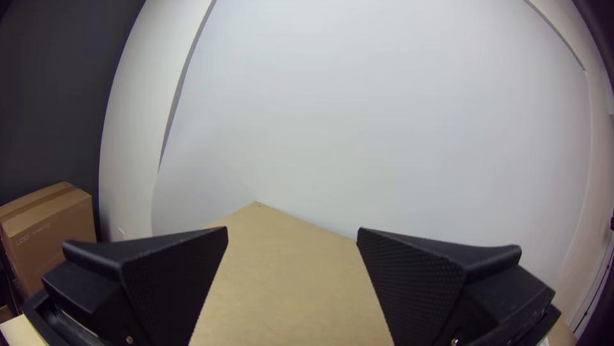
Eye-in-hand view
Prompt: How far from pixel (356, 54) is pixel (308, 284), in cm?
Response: I get 55.2 cm.

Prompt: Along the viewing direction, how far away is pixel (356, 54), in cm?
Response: Pixel (356, 54) sits about 51.3 cm away.

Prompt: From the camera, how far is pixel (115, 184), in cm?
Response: It's roughly 81.9 cm from the lens.

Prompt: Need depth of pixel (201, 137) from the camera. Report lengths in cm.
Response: Roughly 64.6 cm.

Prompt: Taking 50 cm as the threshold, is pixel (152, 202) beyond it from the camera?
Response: yes

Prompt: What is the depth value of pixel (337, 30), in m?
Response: Somewhere near 0.517 m.

